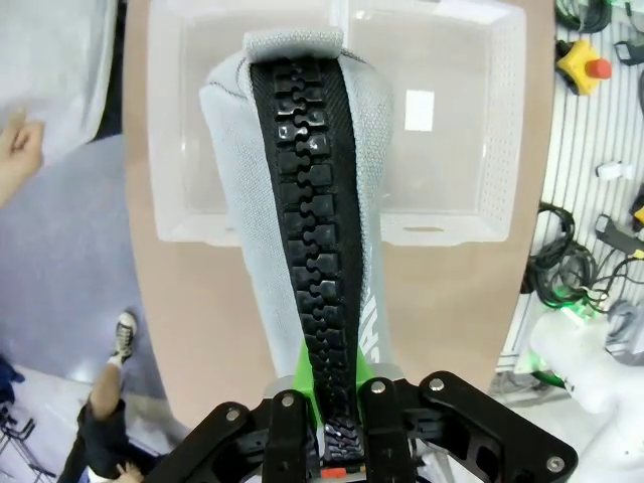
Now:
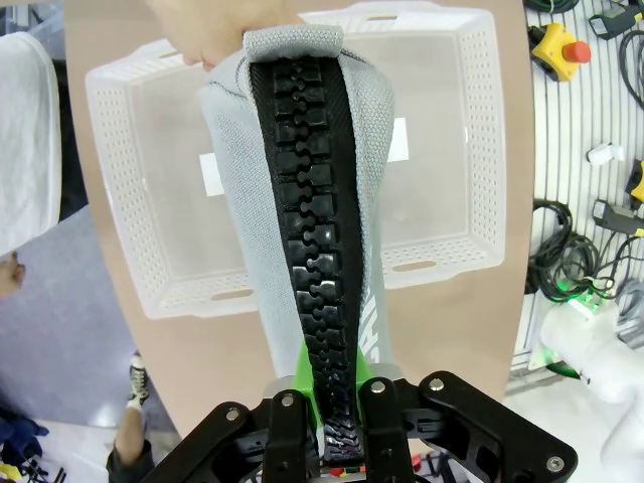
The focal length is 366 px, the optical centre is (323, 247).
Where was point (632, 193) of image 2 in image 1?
[635, 215]
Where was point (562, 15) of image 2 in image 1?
[590, 35]
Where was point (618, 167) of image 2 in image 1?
[625, 186]
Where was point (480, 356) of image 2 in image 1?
[471, 341]
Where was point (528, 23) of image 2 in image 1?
[557, 37]
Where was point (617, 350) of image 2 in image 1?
[604, 360]
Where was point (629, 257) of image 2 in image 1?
[625, 276]
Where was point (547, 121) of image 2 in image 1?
[563, 130]
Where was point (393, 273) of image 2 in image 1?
[402, 232]
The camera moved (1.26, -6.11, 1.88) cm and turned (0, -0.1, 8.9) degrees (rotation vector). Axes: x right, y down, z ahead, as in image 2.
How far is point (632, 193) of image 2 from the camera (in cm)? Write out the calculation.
Match in image 1: (635, 215)
Lens distortion: too large to triangulate
Depth by eye ≈ 55.9 cm
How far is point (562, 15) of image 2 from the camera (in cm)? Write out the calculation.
Match in image 1: (590, 35)
Lens distortion: too large to triangulate
Depth by eye ≈ 45.3 cm
